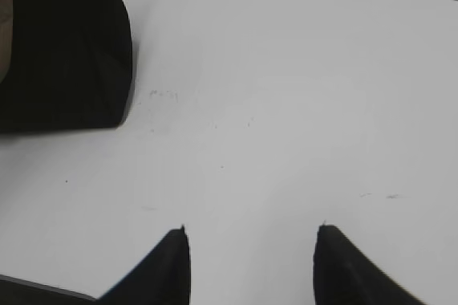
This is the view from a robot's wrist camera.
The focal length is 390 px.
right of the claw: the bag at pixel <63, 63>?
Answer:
No
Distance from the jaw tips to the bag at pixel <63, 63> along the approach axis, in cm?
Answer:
28.1 centimeters
